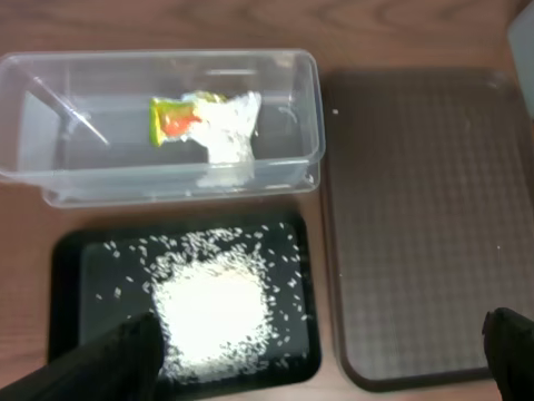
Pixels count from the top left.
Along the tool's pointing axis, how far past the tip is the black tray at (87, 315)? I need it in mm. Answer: Around 226 millimeters to go.
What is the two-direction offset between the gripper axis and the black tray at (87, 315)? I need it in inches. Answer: Move 10.1 inches to the left and 8.4 inches down.
